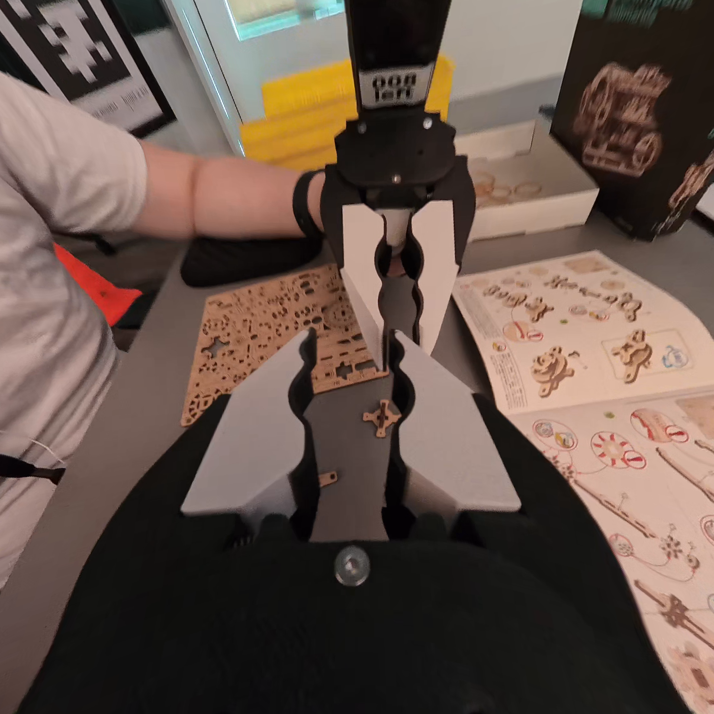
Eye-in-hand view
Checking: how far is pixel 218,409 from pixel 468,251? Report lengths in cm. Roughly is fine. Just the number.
30

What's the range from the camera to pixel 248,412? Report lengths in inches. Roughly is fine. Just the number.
3

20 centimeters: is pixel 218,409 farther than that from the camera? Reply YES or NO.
NO

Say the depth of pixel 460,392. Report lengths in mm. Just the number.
94

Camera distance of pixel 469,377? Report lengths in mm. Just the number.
229

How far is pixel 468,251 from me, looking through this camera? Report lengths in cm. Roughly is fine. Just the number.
31

